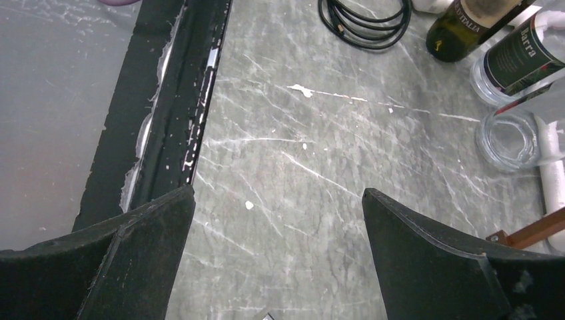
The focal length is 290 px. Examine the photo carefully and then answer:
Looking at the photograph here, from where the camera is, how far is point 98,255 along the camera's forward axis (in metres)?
0.077

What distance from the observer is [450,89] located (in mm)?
448

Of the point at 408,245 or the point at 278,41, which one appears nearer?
the point at 408,245

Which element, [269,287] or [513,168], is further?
[513,168]

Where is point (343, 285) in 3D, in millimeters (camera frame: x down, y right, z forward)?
(154, 68, 349)

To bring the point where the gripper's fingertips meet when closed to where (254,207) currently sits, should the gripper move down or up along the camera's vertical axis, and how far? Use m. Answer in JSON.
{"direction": "down", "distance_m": 0.042}

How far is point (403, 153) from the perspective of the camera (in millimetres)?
407

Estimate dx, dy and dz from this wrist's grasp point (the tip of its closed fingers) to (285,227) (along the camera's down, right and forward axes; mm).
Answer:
(67, 3, 209)

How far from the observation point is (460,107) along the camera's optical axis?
442mm

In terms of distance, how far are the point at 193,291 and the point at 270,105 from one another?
249mm

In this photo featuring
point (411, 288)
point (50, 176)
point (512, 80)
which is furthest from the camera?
point (512, 80)

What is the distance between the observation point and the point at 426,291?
0.079 m

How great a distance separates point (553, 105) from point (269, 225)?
37.8 centimetres

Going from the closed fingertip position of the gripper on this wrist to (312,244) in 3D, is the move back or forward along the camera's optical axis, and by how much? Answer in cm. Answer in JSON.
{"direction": "forward", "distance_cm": 20.8}

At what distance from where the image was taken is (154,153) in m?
0.359

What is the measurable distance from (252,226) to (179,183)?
104 mm

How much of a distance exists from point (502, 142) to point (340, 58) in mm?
265

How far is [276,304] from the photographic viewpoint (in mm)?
334

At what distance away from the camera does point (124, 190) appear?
341 mm

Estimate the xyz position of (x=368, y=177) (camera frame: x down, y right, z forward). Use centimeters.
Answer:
(2.5, 11.0, 39.1)

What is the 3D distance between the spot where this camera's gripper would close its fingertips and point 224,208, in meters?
0.221

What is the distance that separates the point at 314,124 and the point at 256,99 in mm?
87

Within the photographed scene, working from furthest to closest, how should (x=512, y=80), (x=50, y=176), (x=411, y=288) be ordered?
(x=512, y=80) → (x=50, y=176) → (x=411, y=288)

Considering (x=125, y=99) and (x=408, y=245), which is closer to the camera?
(x=408, y=245)

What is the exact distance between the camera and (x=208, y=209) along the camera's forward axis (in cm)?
35.1

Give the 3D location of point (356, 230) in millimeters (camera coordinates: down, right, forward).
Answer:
(92, 88, 369)

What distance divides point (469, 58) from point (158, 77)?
479 mm
